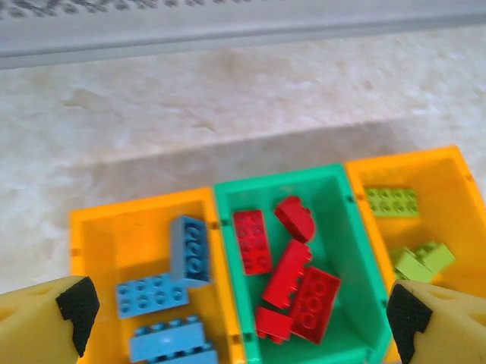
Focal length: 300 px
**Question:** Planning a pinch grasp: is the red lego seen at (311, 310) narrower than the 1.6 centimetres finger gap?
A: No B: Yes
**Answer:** A

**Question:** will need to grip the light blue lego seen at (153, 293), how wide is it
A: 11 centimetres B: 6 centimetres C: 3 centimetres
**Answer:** C

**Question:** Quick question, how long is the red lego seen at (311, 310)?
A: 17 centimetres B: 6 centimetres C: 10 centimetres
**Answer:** B

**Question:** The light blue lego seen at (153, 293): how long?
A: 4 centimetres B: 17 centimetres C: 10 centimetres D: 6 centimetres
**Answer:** D

